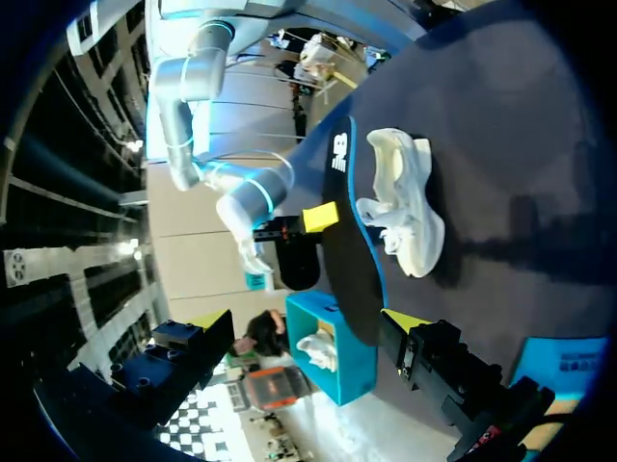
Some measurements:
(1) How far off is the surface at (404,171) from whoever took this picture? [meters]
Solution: about 0.296 m
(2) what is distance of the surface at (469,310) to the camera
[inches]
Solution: about 10.6 in
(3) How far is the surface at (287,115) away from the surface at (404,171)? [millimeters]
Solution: about 2585 mm
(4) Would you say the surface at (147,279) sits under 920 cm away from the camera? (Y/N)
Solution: Y
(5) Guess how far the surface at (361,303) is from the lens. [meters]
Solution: about 0.187 m
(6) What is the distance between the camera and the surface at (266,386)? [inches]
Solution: about 109.0 in
